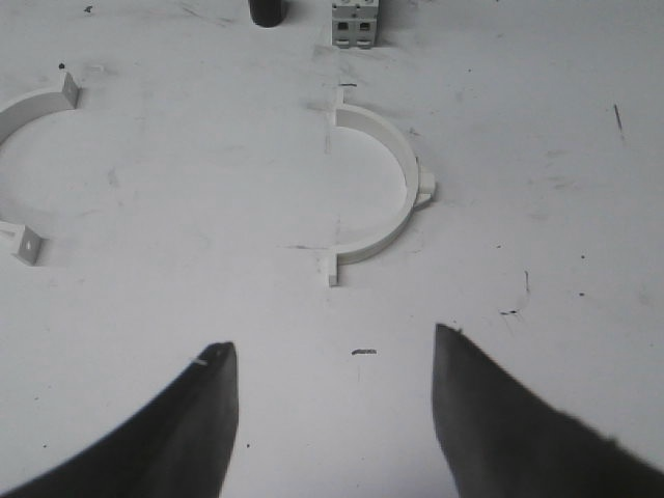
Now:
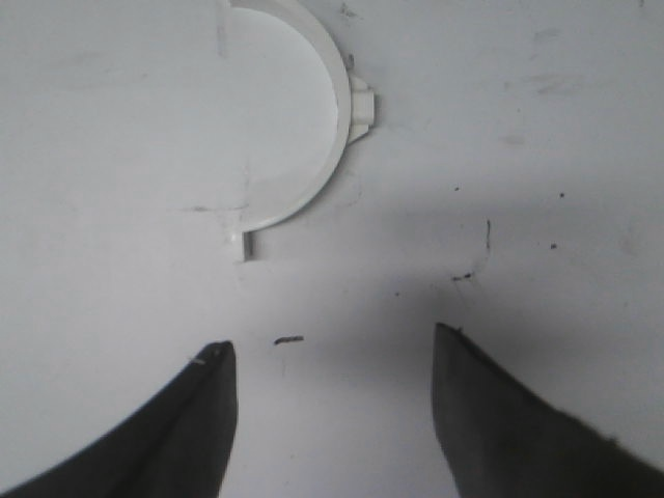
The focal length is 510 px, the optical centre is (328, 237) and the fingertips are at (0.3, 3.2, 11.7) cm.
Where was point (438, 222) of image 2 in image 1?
[485, 269]
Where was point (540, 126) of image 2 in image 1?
[558, 209]
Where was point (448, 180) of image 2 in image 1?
[491, 240]
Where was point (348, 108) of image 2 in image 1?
[416, 182]
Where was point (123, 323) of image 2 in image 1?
[231, 327]
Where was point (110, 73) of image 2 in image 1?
[248, 157]
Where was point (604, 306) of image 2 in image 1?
[633, 345]
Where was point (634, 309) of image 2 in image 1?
[657, 349]
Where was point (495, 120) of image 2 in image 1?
[524, 203]
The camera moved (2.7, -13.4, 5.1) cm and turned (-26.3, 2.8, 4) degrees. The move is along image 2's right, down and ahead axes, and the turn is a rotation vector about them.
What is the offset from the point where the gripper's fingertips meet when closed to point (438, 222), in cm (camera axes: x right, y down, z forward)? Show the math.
Match in image 1: (485, 269)
Lens distortion: small
Without the rotation = (485, 269) rotated by (26.3, -2.8, -4) degrees = (463, 13)
Disparity in y = 13 - 222 = -209 px
Pixels from centre = 13 - 237 = -224 px
Depth = (focal length * move down - pixels from centre * move ahead) / disparity = (510 * (-13.4) - (-224) * 5.1) / (-209) = (-6834 - (-1142.4)) / (-209) = -5691.6 / (-209) = 27.2 cm
Right of the camera = (x - centre x) * depth / focal length = (438 - 328) * 27.2 / 510 = 5.9 cm
Down from the camera = (y - centre y) * depth / focal length = (222 - 237) * 27.2 / 510 = -0.8 cm
Offset = (right, down, depth) - fingertips = (5.9, -0.8, 27.2) - (0.3, 3.2, 11.7) = (5.6, -4.0, 15.5) cm
Is that point where the fingertips would close? no
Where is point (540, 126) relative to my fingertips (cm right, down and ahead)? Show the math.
Match in image 1: (558, 209)
Lens distortion: small
Without the rotation = (558, 209) rotated by (26.3, -2.8, -4) degrees = (549, -66)
Disparity in y = -66 - 126 = -192 px
Pixels from centre = -66 - 237 = -303 px
Depth = (focal length * move down - pixels from centre * move ahead) / disparity = (510 * (-13.4) - (-303) * 5.1) / (-192) = (-6834 - (-1545.3)) / (-192) = -5288.7 / (-192) = 27.5 cm
Right of the camera ~ 11.3 cm
Down from the camera ~ -5.9 cm
Offset = (right, down, depth) - fingertips = (11.3, -5.9, 27.5) - (0.3, 3.2, 11.7) = (11.0, -9.1, 15.8) cm
Is that point where the fingertips would close? no
